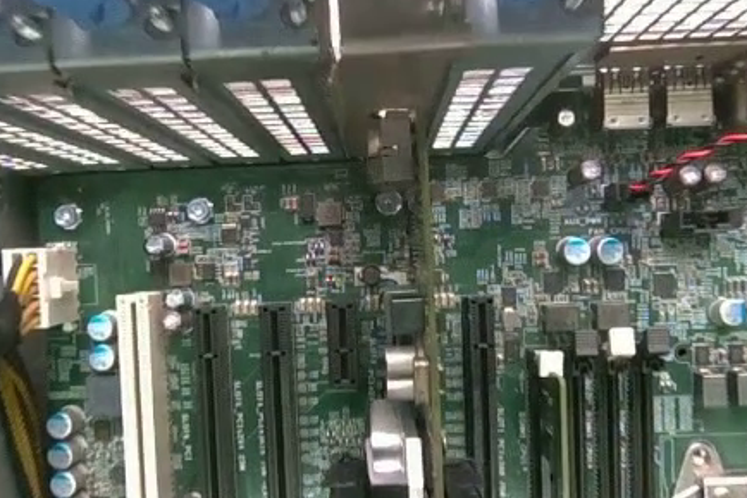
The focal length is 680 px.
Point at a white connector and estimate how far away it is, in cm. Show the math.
Position in the image: (57, 266)
Endpoints: (38, 247), (46, 328)
Size in the image = sqrt((46 - 38)^2 + (328 - 247)^2) = 81 px
Real size: about 2.3 cm
Distance from the camera = focal length * real size / size in the image = 680 * 2.3 / 81 = 19.3 cm
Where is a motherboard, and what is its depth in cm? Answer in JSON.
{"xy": [680, 362], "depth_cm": 20.9}
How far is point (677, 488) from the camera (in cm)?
20.9
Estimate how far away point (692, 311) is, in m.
0.208
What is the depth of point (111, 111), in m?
0.133
